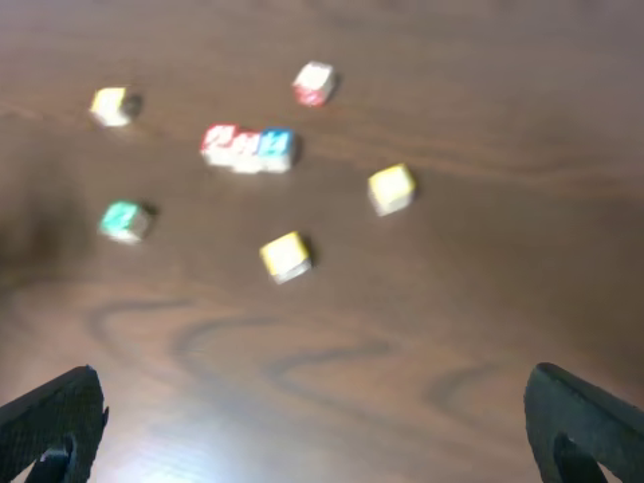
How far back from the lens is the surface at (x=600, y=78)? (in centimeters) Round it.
47 cm.
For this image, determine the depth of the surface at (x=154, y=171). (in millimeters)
489 mm.
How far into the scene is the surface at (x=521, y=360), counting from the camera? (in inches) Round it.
15 in.
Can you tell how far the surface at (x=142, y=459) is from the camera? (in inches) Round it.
15 in.
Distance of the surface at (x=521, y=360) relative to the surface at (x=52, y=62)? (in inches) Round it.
26 in.
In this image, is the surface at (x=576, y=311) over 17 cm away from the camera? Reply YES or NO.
YES.
